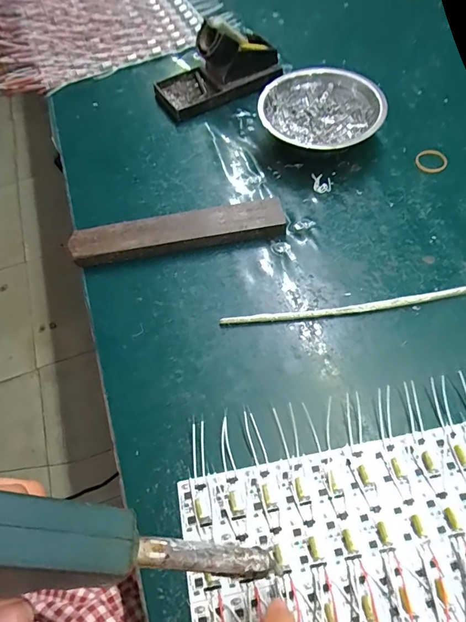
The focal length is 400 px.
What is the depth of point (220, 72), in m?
0.420
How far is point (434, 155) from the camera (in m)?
0.407
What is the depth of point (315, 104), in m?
0.401
